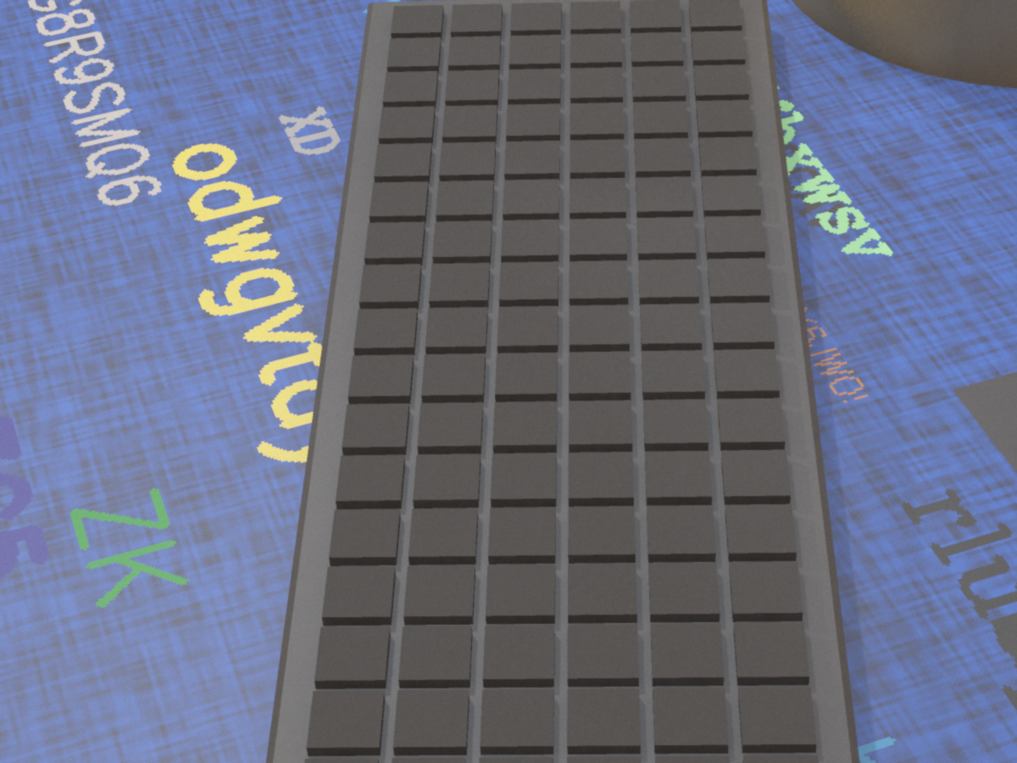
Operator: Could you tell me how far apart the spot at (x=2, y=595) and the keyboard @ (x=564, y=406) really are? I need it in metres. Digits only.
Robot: 0.149
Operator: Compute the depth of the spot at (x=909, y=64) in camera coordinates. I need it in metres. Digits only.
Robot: 0.683
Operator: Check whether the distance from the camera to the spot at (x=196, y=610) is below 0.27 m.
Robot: no
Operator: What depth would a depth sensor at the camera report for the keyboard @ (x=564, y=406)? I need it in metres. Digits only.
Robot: 0.553
